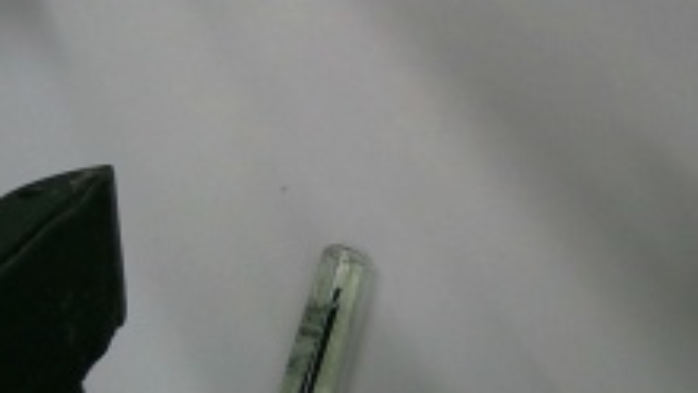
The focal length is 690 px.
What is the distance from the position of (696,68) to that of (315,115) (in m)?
0.11

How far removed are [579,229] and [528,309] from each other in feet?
0.08

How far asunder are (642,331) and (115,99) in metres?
0.15

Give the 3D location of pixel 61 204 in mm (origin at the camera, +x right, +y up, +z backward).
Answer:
(-32, -1, -79)

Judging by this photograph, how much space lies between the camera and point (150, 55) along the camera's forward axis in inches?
8.36

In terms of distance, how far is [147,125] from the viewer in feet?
0.65

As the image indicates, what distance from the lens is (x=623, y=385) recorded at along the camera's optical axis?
146 mm

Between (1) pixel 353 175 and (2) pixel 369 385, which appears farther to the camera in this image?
(1) pixel 353 175

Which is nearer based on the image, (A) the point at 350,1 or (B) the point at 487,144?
(B) the point at 487,144

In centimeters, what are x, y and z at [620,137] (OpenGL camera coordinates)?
(7.1, 1.5, -17.5)

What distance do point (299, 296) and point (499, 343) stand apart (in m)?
0.05

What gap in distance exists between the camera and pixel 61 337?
0.08 m

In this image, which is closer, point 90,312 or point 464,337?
point 90,312

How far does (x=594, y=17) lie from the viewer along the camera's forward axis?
0.20 m

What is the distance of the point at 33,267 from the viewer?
72mm

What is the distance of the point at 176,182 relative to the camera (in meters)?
0.19

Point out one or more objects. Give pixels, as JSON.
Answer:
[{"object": "small clear vial", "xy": [318, 366]}]

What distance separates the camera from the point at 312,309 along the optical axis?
0.16m
